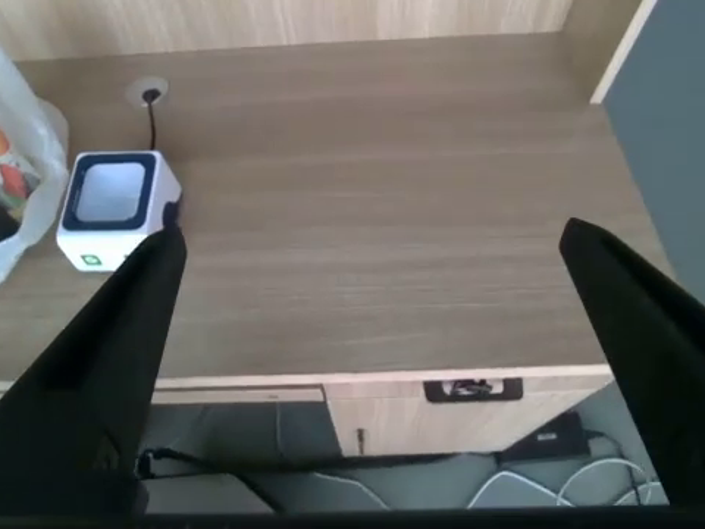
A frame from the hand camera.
> Which one is closer up, the spot at pixel (12, 227) or the spot at pixel (319, 484)?
(A) the spot at pixel (319, 484)
(B) the spot at pixel (12, 227)
B
> The scanner @ (112, 206) closer than the spot at pixel (325, 128)?
(A) Yes
(B) No
A
> For this image, determine the depth of the spot at pixel (417, 80).
(A) 63.3 centimetres
(B) 43.3 centimetres
(C) 92.5 centimetres
A
> What is the direct line distance between the scanner @ (112, 206) and the spot at pixel (646, 485)?
(A) 61.5 centimetres
(B) 116.5 centimetres
(C) 32.5 centimetres
(D) 220.7 centimetres
B
> Verify: the spot at pixel (646, 485) has smaller depth from the camera than the spot at pixel (414, 296).
(A) Yes
(B) No
B
